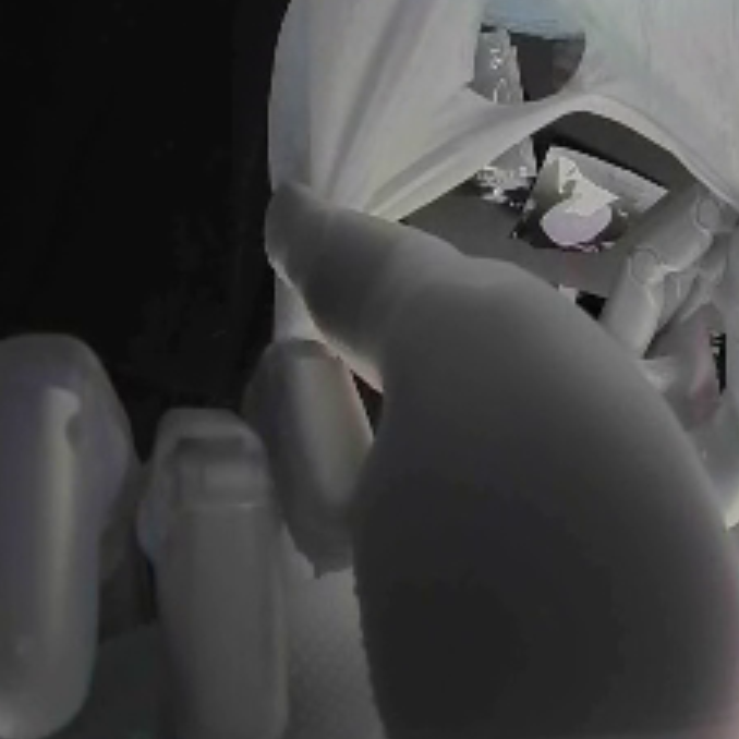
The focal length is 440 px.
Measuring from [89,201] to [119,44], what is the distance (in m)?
0.156

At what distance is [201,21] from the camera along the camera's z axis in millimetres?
514

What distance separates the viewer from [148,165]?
0.520 m

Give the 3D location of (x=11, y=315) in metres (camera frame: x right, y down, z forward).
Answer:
(-0.395, -0.047, 0.395)

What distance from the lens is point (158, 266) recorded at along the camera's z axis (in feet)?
1.905

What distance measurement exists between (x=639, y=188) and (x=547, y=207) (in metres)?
0.105

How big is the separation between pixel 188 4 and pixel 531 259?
0.553 m

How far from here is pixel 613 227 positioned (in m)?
0.464

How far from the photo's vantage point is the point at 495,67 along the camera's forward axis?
0.329 meters

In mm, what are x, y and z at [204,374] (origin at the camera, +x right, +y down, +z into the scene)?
(-280, 7, 722)

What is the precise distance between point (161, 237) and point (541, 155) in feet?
1.620

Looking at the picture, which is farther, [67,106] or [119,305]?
[119,305]

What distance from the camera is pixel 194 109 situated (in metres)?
0.559

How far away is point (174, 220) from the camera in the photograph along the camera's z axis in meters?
0.588

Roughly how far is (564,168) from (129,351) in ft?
1.878

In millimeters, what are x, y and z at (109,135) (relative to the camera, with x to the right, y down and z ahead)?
(-316, -226, 455)

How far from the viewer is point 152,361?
1.988 feet

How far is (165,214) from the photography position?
569 millimetres

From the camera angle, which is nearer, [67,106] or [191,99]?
[67,106]

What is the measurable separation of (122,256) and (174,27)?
251mm
